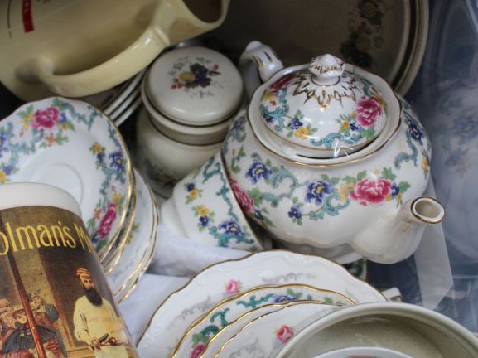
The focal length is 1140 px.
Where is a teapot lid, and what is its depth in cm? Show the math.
Pixel: (324, 108)
Edges: (261, 101), (385, 116)
Apparent size = √((385 − 261)² + (116 − 101)²) = 125 px
Real size ≈ 7.5 cm
Depth = focal length × real size ÷ apparent size = 1140 × 7.5 ÷ 125 = 68.4 cm
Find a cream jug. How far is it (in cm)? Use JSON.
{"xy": [109, 7], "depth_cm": 74.0}
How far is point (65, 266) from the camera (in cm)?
58.5
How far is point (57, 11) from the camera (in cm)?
75.5
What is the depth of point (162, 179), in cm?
81.2
